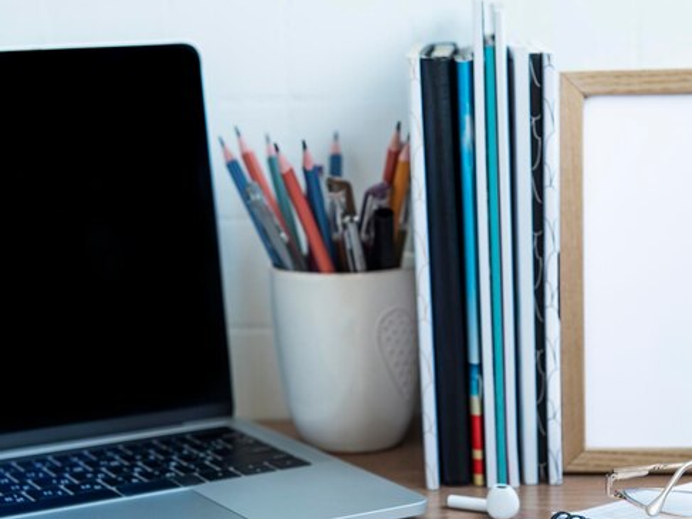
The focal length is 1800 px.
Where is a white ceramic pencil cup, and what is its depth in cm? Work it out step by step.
Location: (347, 356)
Edges: (333, 275), (364, 451)
Size in the image = sqrt((364 - 333)**2 + (451 - 275)**2) = 179 px
True size ~ 10.5 cm
Depth = focal length * true size / size in the image = 1800 * 10.5 / 179 = 105.6 cm
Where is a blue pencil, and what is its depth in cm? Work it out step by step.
Location: (317, 199)
Edges: (303, 141), (331, 256)
Size in the image = sqrt((331 - 303)**2 + (256 - 141)**2) = 118 px
True size ~ 6.9 cm
Depth = focal length * true size / size in the image = 1800 * 6.9 / 118 = 105.3 cm
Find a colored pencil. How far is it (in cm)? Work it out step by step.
Location: (262, 216)
Edges: (219, 138), (292, 269)
Size in the image = sqrt((292 - 219)**2 + (269 - 138)**2) = 150 px
True size ~ 8.7 cm
Depth = focal length * true size / size in the image = 1800 * 8.7 / 150 = 104.4 cm
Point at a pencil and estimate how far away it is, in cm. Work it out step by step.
Location: (304, 215)
Edges: (276, 147), (328, 272)
Size in the image = sqrt((328 - 276)**2 + (272 - 147)**2) = 135 px
True size ~ 7.9 cm
Depth = focal length * true size / size in the image = 1800 * 7.9 / 135 = 105.3 cm
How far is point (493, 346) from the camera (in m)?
0.978
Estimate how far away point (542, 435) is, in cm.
98.9
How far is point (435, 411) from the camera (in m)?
0.986
